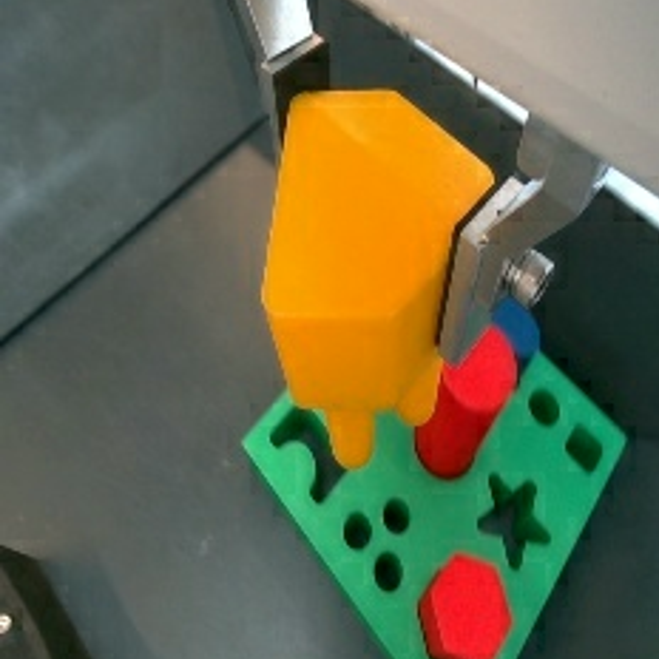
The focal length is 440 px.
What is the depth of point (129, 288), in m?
0.472
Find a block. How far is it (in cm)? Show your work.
Location: (373, 194)
Edges: (267, 252), (437, 297)
Apparent size = √((437 − 267)² + (297 − 252)²) = 176 px
True size ≈ 4.6 cm
Distance from the camera = focal length × true size / apparent size = 440 × 4.6 / 176 = 11.5 cm
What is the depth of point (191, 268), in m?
0.485
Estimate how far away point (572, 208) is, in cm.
9.6
